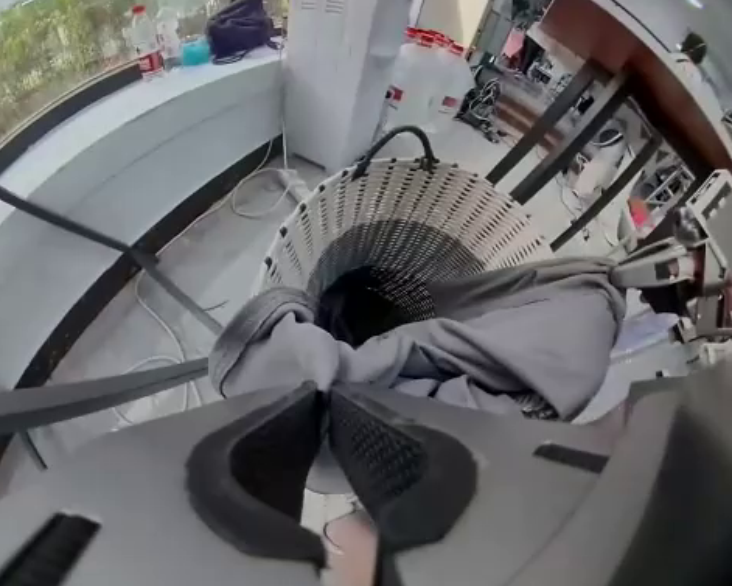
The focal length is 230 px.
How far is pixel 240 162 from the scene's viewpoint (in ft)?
2.121

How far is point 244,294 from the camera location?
58.1 cm

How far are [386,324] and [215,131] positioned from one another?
727 millimetres

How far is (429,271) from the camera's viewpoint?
54.0 cm

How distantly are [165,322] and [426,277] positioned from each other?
0.676 m

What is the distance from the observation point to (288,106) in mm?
644

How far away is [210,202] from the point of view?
2.064ft

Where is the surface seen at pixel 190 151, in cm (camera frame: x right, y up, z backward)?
(-45.3, 37.4, -44.1)

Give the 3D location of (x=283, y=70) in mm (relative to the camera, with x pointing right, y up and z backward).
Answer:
(-236, 718, -530)

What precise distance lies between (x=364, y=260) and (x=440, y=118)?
3.757ft

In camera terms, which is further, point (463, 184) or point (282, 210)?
point (282, 210)

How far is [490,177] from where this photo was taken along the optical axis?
0.836 m

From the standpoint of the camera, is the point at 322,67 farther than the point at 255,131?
No

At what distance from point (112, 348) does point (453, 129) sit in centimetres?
196.1

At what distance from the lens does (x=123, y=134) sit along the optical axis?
0.819ft

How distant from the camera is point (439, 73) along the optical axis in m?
0.842

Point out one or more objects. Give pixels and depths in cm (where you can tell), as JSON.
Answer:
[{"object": "grey garment", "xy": [490, 338]}, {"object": "basket", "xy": [414, 199], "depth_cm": 40.1}]

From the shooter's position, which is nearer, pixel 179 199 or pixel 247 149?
pixel 179 199
